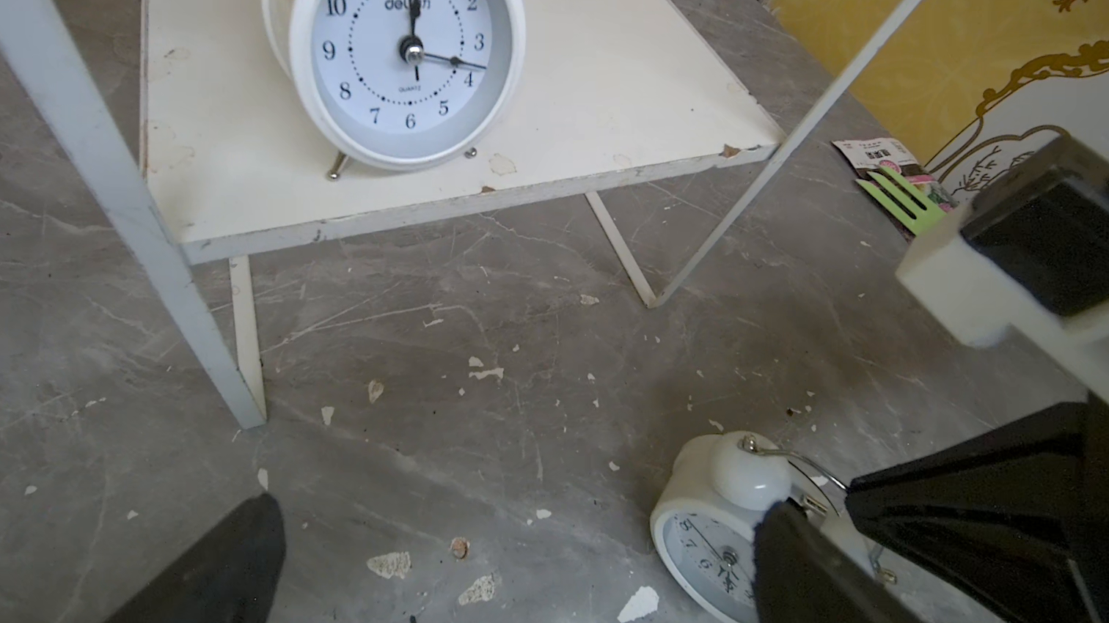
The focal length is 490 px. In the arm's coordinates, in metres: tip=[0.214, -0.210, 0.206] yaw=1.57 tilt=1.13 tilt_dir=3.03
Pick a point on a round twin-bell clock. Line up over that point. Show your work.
Round twin-bell clock: pixel (407, 43)
Going straight down, the gripper lands at: (420, 603)
Error right in the picture ≈ -0.034 m
Error up in the picture ≈ 0.121 m
Picture right, in the arm's axes = (cos(yaw), sin(yaw)) = (cos(1.57), sin(1.57)) = (0.001, 1.000)
Picture up, in the arm's axes = (-sin(yaw), cos(yaw)) = (-1.000, 0.001)
Move = error right · picture right + error up · picture up = -0.034 · (0.001, 1.000) + 0.121 · (-1.000, 0.001) = (-0.121, -0.034) m
Target = tip + move = (0.214, -0.210) + (-0.121, -0.034) = (0.093, -0.244) m
Length of the move = √((-0.121)² + (-0.034)²) = 0.126 m
Lined up to begin with (within 0.02 m)? 0.126 ≥ 0.02, so no
